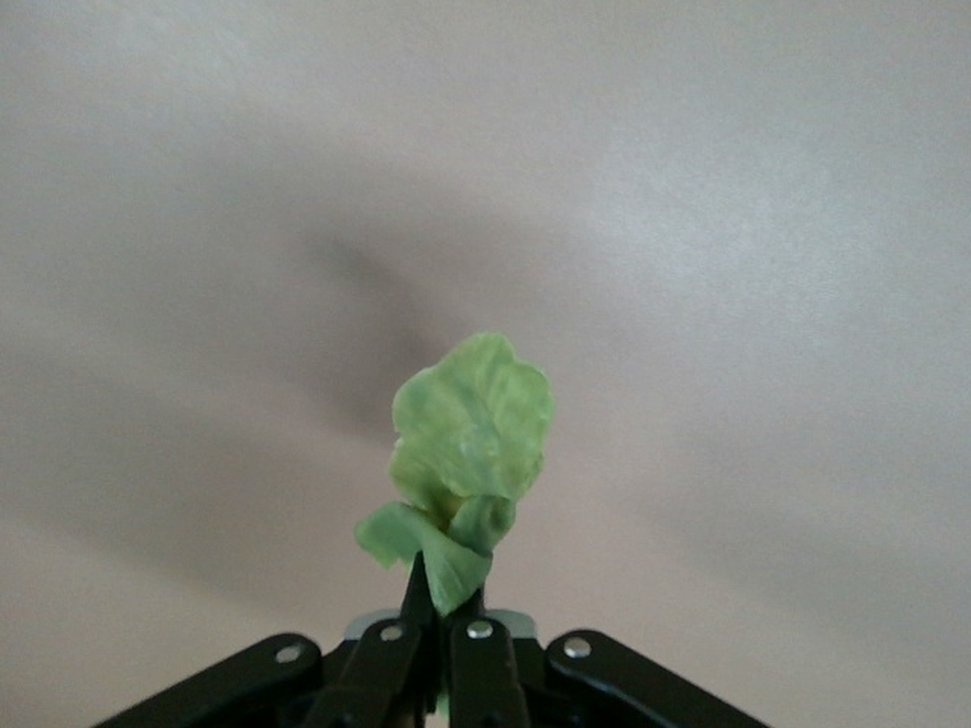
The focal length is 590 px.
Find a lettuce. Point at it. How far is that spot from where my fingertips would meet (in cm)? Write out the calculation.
Where the fingertips would meet: at (450, 580), depth ≈ 16.4 cm
Lettuce: at (474, 416), depth ≈ 15.9 cm
Forward = object depth - fingertip depth = 15.9 - 16.4 = -0.5 cm
Right of the fingertips ≈ 0.7 cm
Down from the fingertips ≈ -4.6 cm
Total distance = √(forward² + right² + down²) = √((-0.5)² + 0.7² + (-4.6)²) = 4.7 cm
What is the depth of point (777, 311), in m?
0.299
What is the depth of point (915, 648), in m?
0.333
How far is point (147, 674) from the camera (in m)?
0.394
